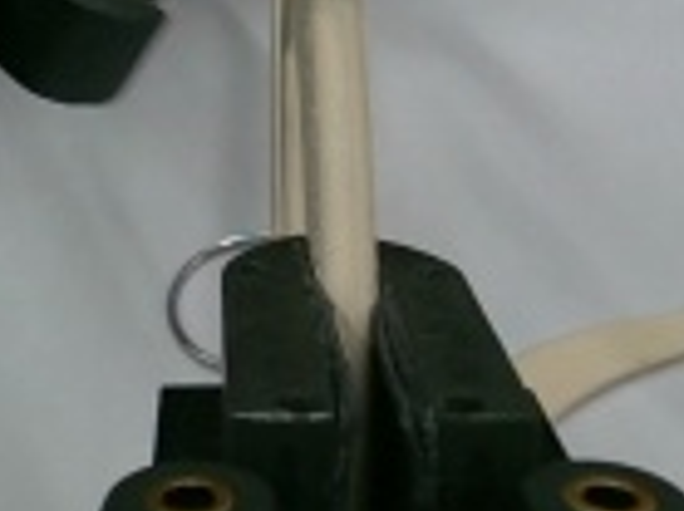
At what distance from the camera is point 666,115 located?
336mm

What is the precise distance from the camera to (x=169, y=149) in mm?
320

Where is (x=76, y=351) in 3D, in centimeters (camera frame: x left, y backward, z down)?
(6.7, -26.5, 2.4)

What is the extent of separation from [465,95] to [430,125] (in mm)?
19

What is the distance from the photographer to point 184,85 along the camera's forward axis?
0.342m

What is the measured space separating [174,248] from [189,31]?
10.4 cm

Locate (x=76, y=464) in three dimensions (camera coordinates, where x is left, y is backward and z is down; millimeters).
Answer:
(62, -242, 48)

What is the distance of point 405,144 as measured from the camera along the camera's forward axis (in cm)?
32.4

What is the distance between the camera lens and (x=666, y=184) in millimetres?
314

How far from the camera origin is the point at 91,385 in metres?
0.258

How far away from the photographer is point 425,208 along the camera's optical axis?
1.000 ft

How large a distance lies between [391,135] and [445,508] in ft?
0.846

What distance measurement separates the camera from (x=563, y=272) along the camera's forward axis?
28.9 centimetres

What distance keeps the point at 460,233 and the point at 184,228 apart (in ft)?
0.250
